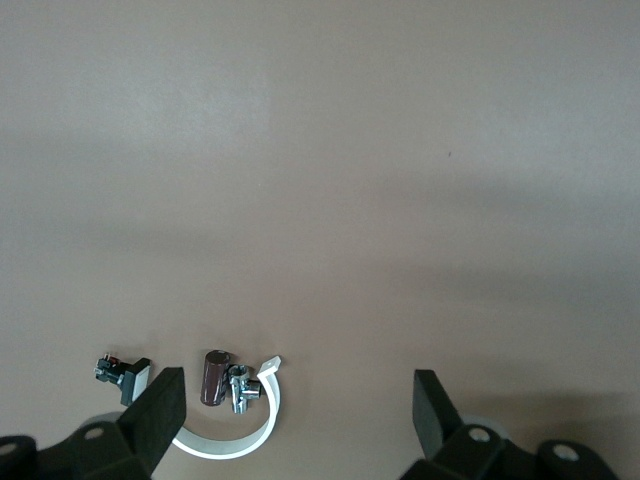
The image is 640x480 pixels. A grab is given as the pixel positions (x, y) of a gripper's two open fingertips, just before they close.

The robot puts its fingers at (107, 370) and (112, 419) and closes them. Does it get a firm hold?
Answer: No

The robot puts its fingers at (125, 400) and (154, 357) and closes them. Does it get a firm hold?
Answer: Yes

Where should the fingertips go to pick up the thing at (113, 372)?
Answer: [[93, 370], [152, 381]]

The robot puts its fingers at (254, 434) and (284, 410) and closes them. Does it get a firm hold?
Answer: No

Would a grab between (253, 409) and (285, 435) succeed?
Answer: Yes

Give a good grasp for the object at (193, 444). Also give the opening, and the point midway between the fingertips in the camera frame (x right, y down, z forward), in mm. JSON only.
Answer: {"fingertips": [[254, 420], [273, 436]], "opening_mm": 32, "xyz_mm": [-76, 237, 496]}

